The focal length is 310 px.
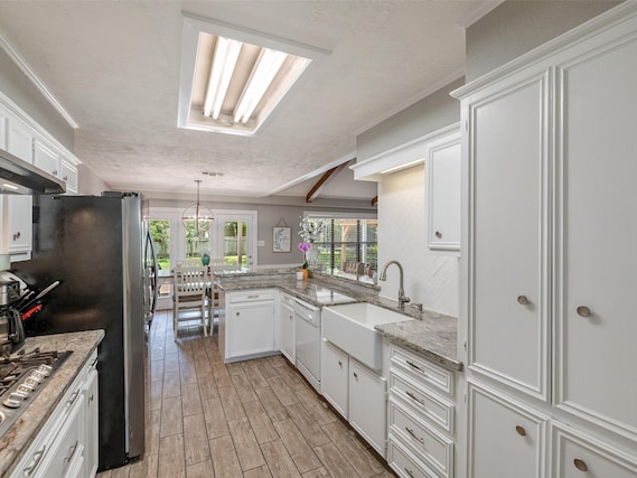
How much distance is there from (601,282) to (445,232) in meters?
0.84

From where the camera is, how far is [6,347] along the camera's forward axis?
1.50 meters

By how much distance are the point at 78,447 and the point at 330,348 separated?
1649mm

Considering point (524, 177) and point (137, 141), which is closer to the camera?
point (524, 177)

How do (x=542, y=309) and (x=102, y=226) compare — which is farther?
(x=102, y=226)

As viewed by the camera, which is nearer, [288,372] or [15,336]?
[15,336]

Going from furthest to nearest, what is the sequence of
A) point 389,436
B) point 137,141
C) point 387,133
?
point 137,141
point 387,133
point 389,436

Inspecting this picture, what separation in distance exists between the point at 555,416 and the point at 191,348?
13.2 feet

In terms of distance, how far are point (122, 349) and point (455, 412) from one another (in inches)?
76.4

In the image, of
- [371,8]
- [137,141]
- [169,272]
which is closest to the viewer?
[371,8]

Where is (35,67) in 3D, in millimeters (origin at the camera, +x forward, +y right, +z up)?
(1758, -1635, 988)

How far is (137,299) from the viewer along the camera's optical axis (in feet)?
6.53

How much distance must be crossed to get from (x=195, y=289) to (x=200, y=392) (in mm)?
2026

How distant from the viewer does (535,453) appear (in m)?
1.12

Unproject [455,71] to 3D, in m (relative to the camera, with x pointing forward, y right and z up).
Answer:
(1.83, 0.82, 1.01)

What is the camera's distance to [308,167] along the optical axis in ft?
14.1

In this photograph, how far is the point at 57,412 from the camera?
1.20 meters

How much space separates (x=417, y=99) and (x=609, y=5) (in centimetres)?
124

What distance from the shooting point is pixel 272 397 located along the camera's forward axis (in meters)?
2.80

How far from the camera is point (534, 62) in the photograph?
1.14 metres

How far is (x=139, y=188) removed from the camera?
6.08 meters

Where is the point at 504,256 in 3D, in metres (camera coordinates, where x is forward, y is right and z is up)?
(1.24, 0.75, -0.07)

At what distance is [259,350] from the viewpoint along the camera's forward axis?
11.9 feet
